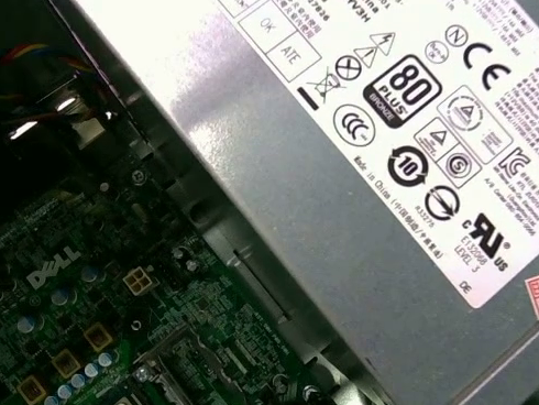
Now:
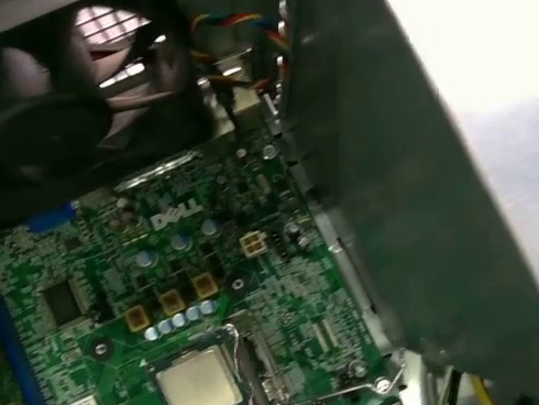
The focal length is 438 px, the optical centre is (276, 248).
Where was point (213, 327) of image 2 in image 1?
[121, 377]
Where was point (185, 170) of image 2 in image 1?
[53, 217]
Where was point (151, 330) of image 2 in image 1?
[50, 399]
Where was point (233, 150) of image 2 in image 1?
[97, 185]
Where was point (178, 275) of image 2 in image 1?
[70, 332]
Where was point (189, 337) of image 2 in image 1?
[97, 394]
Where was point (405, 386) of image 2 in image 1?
[338, 387]
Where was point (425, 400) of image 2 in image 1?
[361, 396]
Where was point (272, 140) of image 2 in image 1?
[139, 164]
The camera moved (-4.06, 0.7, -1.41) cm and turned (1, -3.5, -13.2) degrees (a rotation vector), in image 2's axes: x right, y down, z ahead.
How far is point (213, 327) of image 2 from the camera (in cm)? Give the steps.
Same point in image 1: (121, 377)
Lens distortion: small
With the camera's turn undone = (121, 377) rotated by (-1, 3.5, 13.2) degrees = (124, 347)
Parallax in x = 124 - 213 = -89 px
Pixels from centre = 124 - 276 = -152 px
Depth = (focal length · move right - pixels from centre · move ahead) / parallax = (438 · (-4.06) - (-152) · (-1.41)) / (-89) = (-1778.28 - 214.32) / (-89) = -1992.6 / (-89) = 22.4 cm
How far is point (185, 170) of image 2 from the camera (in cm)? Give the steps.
Same point in image 1: (53, 217)
Lens distortion: small
With the camera's turn undone = (53, 217) rotated by (-1, 3.5, 13.2) degrees = (97, 180)
Parallax in x = 97 - 185 = -88 px
Pixels from centre = 97 - 276 = -179 px
Depth = (focal length · move right - pixels from centre · move ahead) / parallax = (438 · (-4.06) - (-179) · (-1.41)) / (-88) = (-1778.28 - 252.39) / (-88) = -2030.67 / (-88) = 23.1 cm
